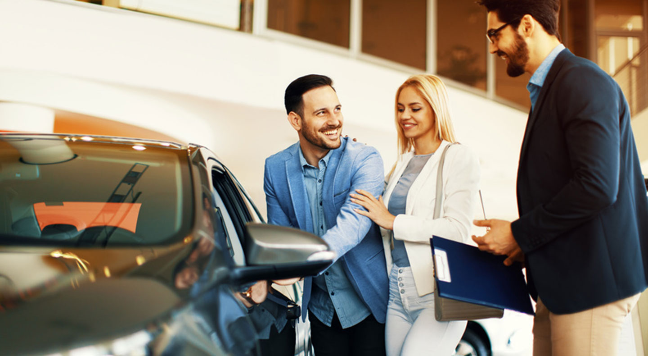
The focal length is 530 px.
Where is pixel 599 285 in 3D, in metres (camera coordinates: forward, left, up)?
(1.38, -0.72, -0.28)

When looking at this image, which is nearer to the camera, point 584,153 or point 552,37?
point 584,153

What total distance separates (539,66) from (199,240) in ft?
3.71

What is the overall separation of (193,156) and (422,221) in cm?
83

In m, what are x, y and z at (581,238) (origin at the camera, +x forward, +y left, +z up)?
(1.42, -0.69, -0.16)

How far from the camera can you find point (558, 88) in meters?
1.46

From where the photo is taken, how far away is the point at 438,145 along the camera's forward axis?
2.13m

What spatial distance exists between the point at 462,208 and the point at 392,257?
331 millimetres

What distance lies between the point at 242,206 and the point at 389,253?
23.5 inches

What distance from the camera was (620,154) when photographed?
4.73ft

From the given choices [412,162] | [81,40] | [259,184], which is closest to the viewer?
[412,162]

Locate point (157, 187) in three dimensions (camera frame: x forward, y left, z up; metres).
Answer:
(1.47, 0.46, -0.03)

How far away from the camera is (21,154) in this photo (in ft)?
5.23

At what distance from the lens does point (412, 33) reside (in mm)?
9547

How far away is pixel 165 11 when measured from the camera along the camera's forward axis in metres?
6.45

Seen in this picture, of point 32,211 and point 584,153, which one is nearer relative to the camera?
point 584,153

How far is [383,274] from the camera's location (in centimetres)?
212

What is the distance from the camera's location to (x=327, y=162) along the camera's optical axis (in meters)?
2.27

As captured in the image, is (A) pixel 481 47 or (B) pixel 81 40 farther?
(A) pixel 481 47

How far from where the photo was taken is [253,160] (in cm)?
930

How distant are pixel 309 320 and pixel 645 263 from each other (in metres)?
1.29

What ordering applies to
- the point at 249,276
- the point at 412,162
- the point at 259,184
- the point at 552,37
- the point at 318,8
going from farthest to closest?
the point at 259,184 → the point at 318,8 → the point at 412,162 → the point at 552,37 → the point at 249,276

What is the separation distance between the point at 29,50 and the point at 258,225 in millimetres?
5506
